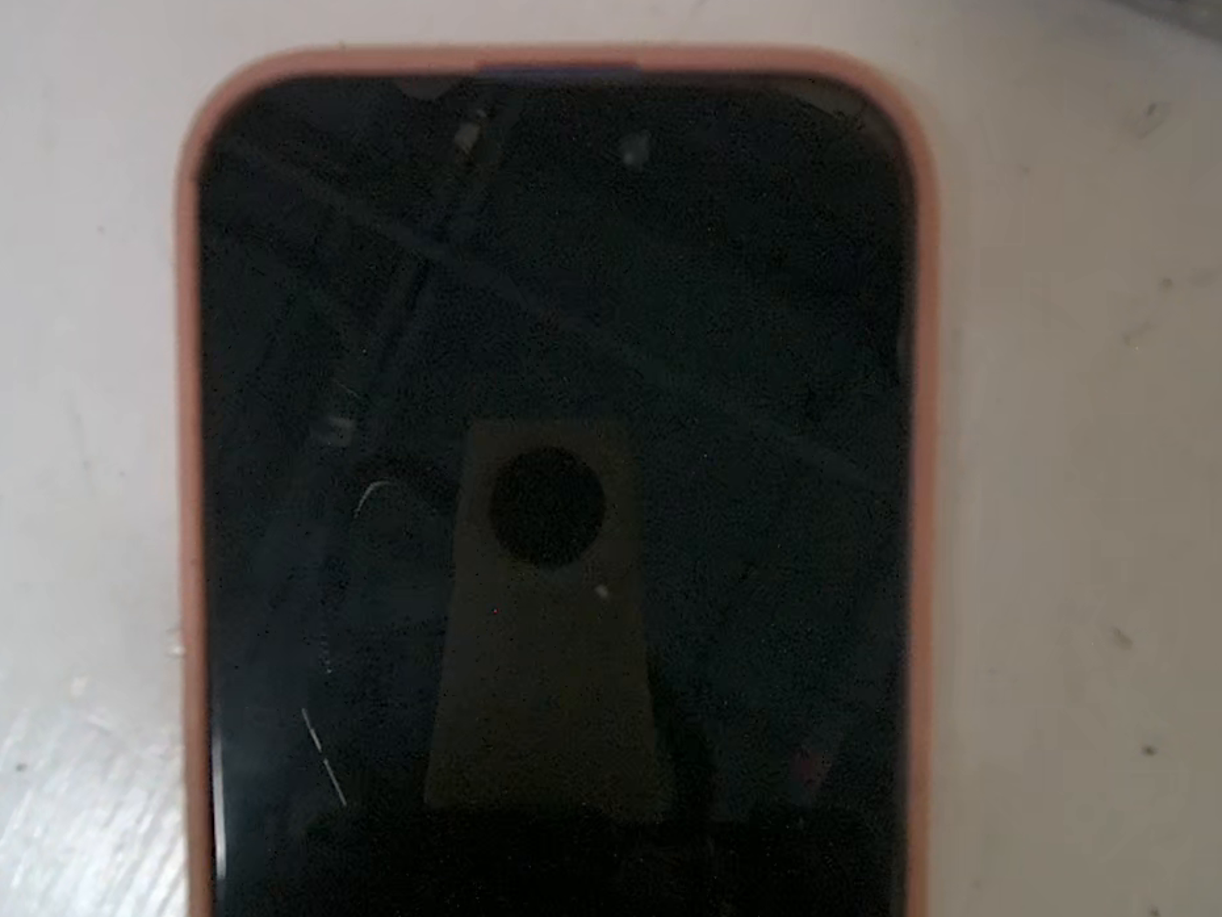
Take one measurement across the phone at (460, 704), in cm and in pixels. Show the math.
True size ≈ 7.6 cm
Endpoints: (187, 704), (929, 704)
Size in pixels = 929 − 187 = 742 px
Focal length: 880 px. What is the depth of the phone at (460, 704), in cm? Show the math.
Depth = focal length × true size ÷ size in pixels = 880 × 7.6 ÷ 742 = 9.0 cm
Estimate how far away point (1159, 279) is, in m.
0.099
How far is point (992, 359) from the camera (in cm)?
9.9
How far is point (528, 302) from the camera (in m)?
0.088
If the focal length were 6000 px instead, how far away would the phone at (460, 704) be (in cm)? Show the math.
Depth = focal length × true size ÷ size in pixels = 6000 × 7.6 ÷ 742 = 61.5 cm
